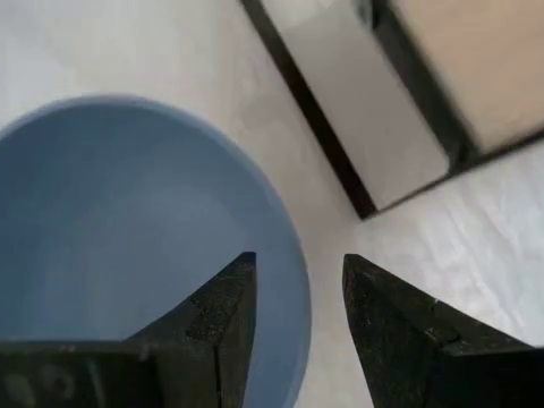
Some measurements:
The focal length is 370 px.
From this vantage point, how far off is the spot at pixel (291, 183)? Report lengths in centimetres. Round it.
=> 21 centimetres.
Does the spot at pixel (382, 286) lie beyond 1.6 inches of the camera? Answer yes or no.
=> Yes.
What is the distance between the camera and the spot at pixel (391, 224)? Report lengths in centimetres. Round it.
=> 20 centimetres.
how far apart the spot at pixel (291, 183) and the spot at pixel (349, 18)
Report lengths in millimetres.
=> 103 millimetres.
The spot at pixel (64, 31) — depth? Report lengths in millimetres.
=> 249 millimetres.
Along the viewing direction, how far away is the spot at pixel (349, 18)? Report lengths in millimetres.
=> 216 millimetres.
